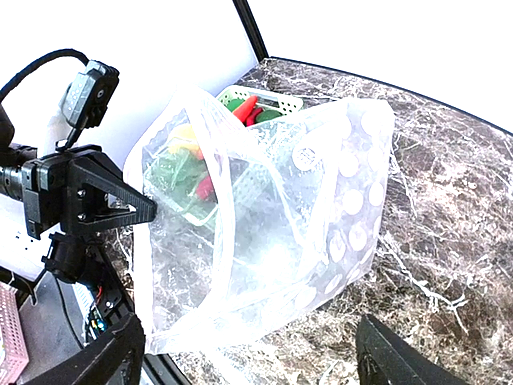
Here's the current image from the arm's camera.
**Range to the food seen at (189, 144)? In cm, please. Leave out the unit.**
19.3

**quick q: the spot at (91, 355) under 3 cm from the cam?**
no

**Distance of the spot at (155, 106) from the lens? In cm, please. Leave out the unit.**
67.1

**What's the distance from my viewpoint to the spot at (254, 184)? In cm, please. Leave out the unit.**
18.8

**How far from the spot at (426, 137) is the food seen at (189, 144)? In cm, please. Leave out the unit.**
45.9

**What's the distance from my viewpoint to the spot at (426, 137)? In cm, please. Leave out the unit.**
44.0

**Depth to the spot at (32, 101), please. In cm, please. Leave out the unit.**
44.6

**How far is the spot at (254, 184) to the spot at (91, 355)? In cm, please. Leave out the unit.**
14.6

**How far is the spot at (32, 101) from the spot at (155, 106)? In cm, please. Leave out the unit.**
32.1

